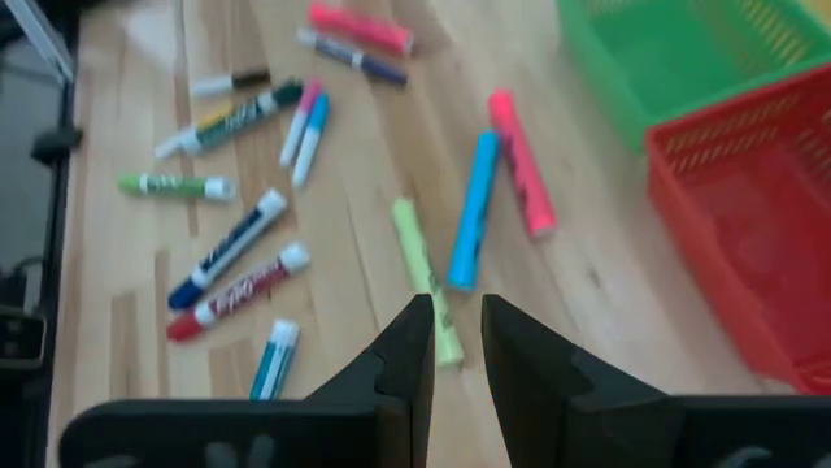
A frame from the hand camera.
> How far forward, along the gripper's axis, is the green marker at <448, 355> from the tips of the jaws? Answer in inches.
Around 4.7 in.
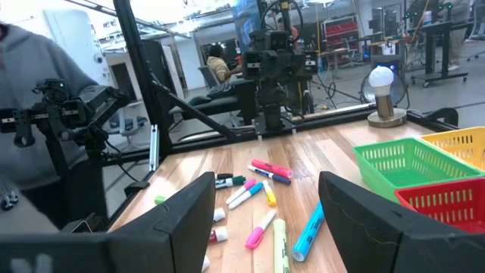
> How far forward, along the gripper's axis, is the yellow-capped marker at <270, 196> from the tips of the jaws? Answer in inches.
Around 11.1 in.
